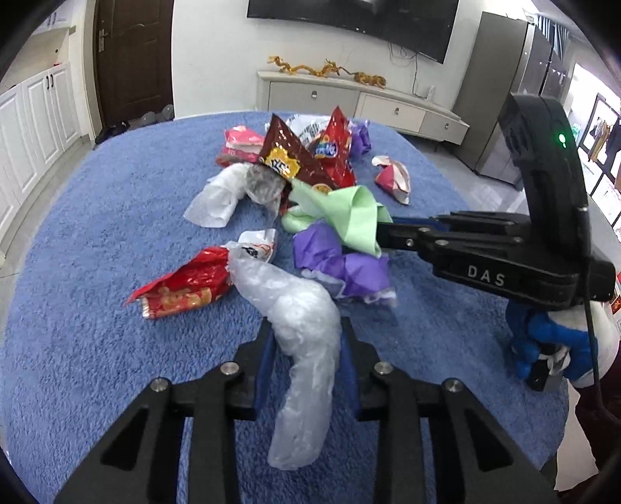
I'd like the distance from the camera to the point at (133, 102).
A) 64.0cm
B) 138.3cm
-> B) 138.3cm
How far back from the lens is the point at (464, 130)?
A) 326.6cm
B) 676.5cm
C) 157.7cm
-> C) 157.7cm
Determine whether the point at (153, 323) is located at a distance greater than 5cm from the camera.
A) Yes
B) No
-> A) Yes
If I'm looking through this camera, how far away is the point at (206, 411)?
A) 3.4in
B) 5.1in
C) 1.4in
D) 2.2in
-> D) 2.2in
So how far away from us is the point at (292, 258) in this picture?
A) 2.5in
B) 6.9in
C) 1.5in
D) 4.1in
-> B) 6.9in
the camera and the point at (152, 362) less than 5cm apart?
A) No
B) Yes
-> A) No
